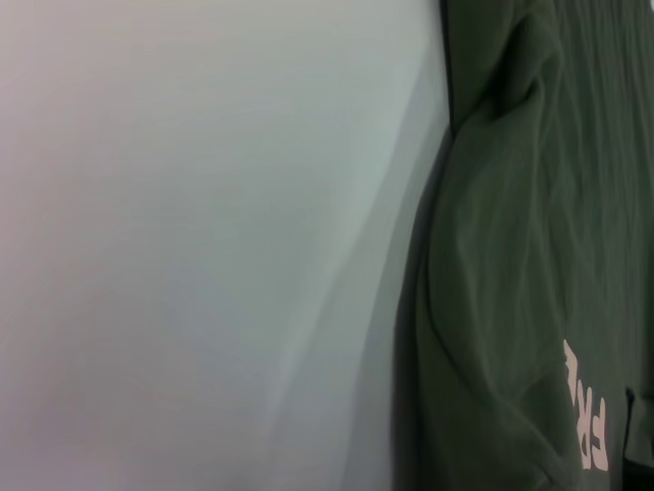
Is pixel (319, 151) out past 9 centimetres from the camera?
Yes
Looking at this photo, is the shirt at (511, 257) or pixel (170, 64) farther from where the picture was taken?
The shirt at (511, 257)
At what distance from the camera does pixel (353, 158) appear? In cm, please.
18.4 centimetres
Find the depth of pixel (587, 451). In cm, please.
37.4 centimetres
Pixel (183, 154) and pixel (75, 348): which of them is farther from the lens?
Pixel (183, 154)
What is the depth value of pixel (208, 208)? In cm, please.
13.6 centimetres
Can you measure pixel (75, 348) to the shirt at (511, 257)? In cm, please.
17.3 centimetres
